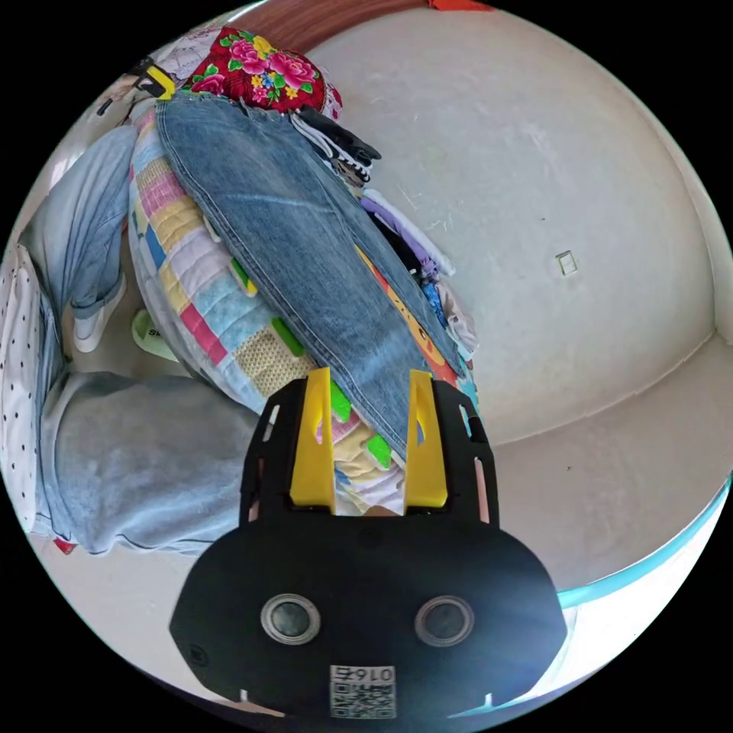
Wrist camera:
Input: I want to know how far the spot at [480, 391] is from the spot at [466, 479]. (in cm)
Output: ~160.8 cm
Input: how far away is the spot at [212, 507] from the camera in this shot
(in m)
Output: It's 0.167 m away.
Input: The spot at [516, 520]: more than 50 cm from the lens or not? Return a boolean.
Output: True
